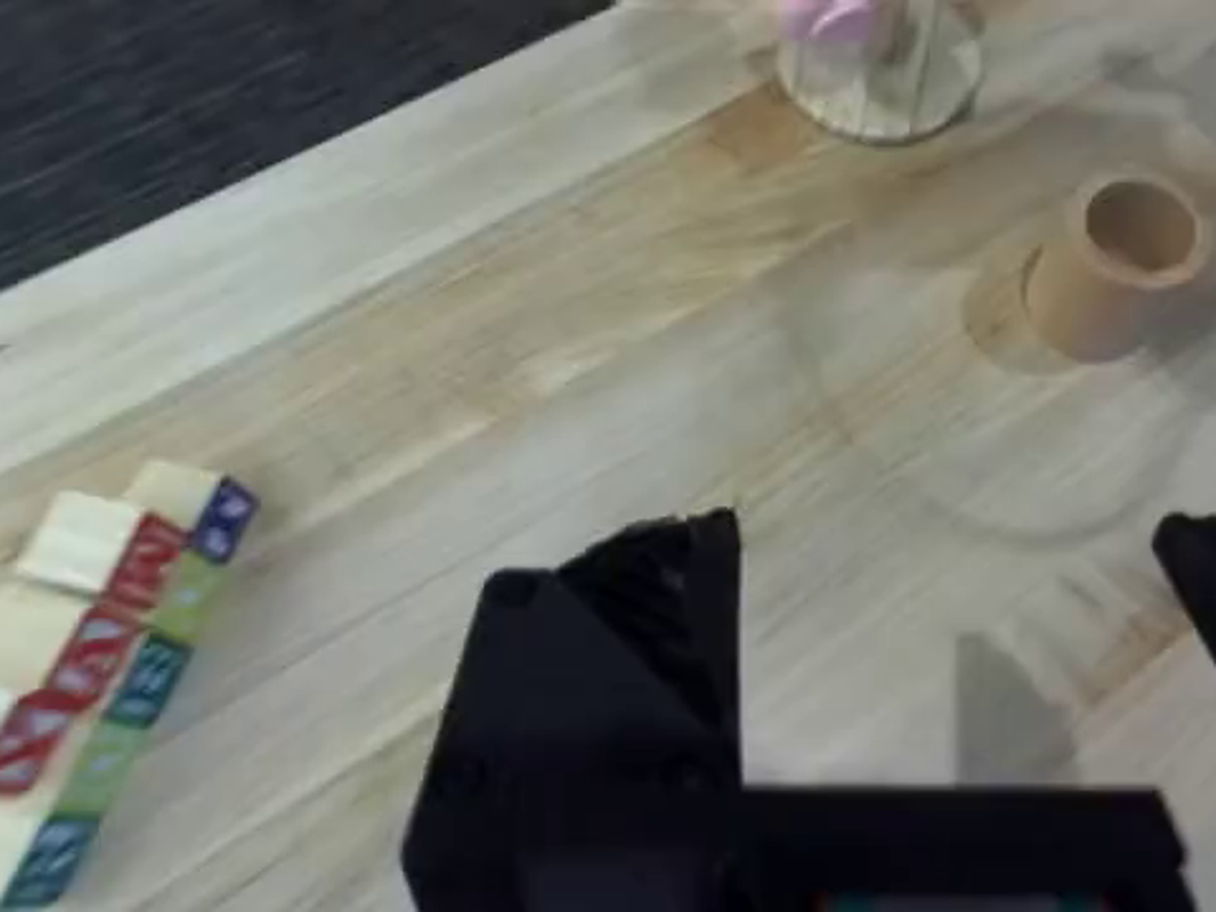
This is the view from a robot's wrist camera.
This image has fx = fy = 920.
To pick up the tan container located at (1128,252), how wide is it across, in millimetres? Maybe 55 mm.
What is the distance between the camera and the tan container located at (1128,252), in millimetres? It's 392 mm away.
